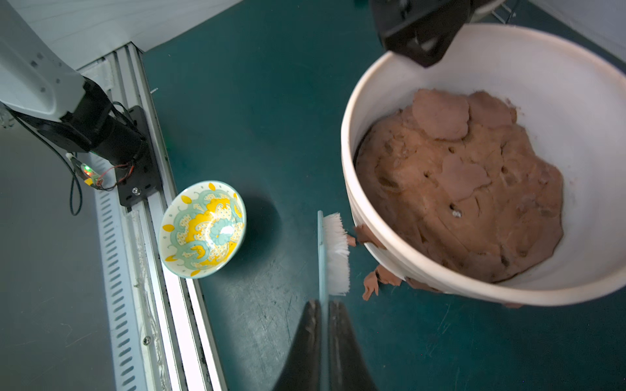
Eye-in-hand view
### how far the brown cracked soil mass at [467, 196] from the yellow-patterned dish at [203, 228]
341 millimeters

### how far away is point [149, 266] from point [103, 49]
525 millimeters

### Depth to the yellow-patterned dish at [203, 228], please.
335 millimeters

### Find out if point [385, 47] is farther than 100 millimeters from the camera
Yep

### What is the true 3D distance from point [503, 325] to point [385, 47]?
314 millimeters

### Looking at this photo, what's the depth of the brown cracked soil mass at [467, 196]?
197 millimeters

